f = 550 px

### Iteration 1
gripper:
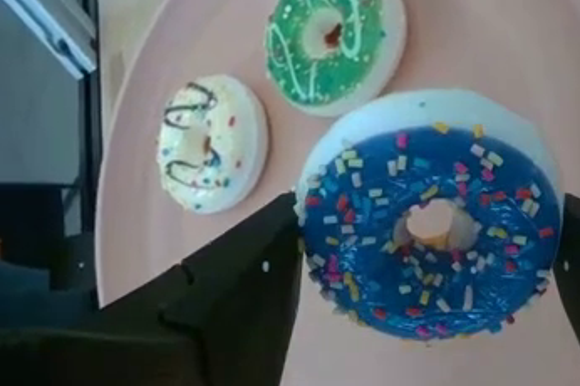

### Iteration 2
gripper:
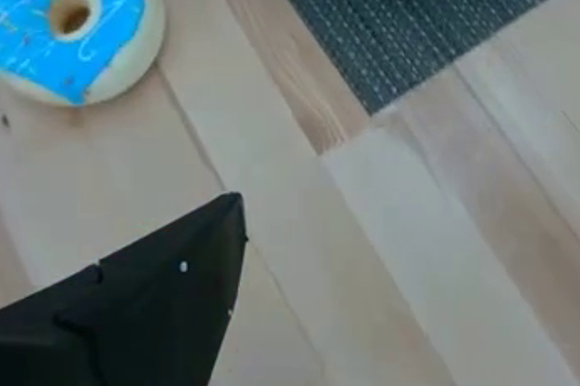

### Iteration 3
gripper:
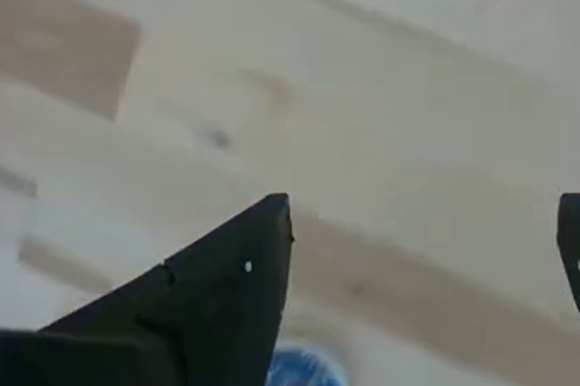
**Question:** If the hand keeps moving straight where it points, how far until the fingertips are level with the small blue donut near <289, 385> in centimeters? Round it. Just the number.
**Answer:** 9

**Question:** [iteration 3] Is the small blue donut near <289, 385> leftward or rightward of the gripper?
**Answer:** left

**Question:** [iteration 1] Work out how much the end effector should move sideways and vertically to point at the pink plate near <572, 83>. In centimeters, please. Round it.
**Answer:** right by 3 and up by 2

